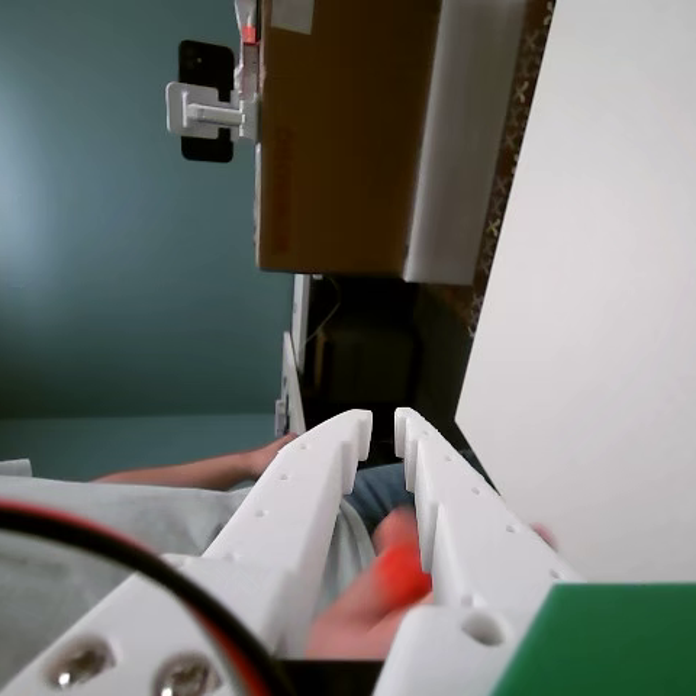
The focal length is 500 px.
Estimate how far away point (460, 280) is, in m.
0.95
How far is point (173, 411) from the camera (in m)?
3.53
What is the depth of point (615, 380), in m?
0.32
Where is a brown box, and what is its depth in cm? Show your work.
Pixel: (342, 86)
Endpoints: (260, 133), (420, 137)
Span in the image = √((420 - 260)² + (137 - 133)²) = 160 px
Real span ≈ 25.3 cm
Distance = focal length × real span / span in the image = 500 × 25.3 / 160 = 79.1 cm
